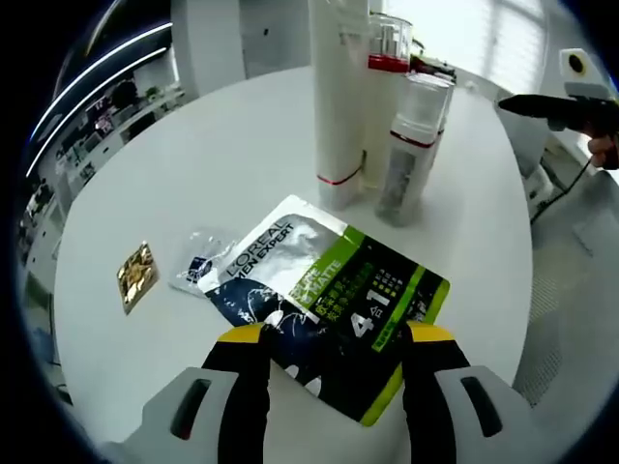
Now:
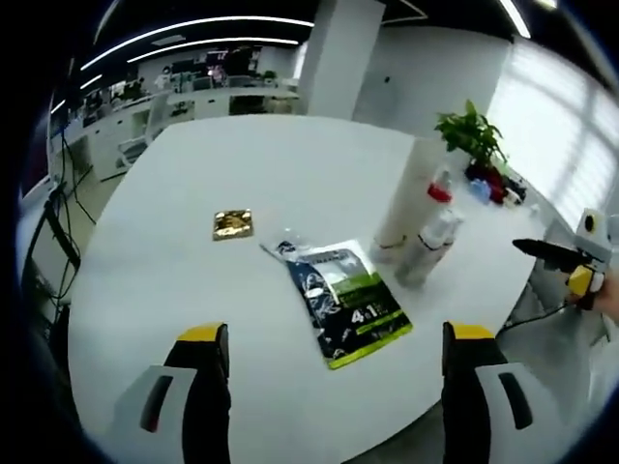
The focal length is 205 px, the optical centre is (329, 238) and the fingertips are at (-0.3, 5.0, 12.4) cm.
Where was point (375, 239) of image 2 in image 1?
[322, 176]
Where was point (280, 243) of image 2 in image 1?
[190, 265]
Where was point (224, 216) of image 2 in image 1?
[124, 271]
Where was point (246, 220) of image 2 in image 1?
[145, 261]
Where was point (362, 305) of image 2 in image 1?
[359, 298]
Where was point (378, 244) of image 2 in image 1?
[329, 182]
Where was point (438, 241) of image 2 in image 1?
[431, 129]
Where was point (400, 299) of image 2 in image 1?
[406, 249]
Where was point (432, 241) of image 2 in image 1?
[422, 131]
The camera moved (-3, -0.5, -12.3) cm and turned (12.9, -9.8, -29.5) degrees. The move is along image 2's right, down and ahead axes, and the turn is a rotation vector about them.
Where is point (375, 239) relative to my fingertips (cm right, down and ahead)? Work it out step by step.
In image 1: (322, 176)
Lens distortion: small
Corrected for the turn = (322, 176) rotated by (-12.9, 9.8, 29.5) degrees = (375, 235)
Shift in y = 235 − 239 = -4 px, too small to triangulate
Depth ≈ 28.9 cm
Right of the camera = (x − centre x) × depth ÷ focal length = (375 − 329) × 28.9 ÷ 205 = 6.5 cm
Down from the camera = (y − centre y) × depth ÷ focal length = (239 − 238) × 28.9 ÷ 205 = 0.1 cm
From the fingertips = (right, down, depth) − fingertips = (6.5, 0.1, 28.9) − (-0.3, 5.0, 12.4) = (6.8, -4.9, 16.5) cm
Between the fingers? no
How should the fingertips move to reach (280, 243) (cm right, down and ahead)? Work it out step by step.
In image 1: (190, 265)
Lens distortion: too large to triangulate
Depth ≈ 28.8 cm
Right of the camera = (x − centre x) × depth ÷ focal length = (280 − 329) × 28.8 ÷ 205 = -6.9 cm
Down from the camera = (y − centre y) × depth ÷ focal length = (243 − 238) × 28.8 ÷ 205 = 0.7 cm
From the fingertips = (right, down, depth) − fingertips = (-6.9, 0.7, 28.8) − (-0.3, 5.0, 12.4) = (-6.6, -4.3, 16.4) cm
Between the fingers? no
